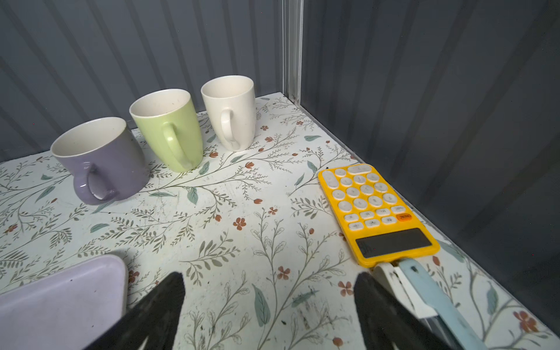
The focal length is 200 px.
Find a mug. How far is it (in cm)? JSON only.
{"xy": [98, 151], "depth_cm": 24.1}
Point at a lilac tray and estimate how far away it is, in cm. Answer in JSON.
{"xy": [59, 311], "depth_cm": 19.2}
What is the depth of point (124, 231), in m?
0.26
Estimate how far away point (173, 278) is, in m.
0.09
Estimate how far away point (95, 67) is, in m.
0.38
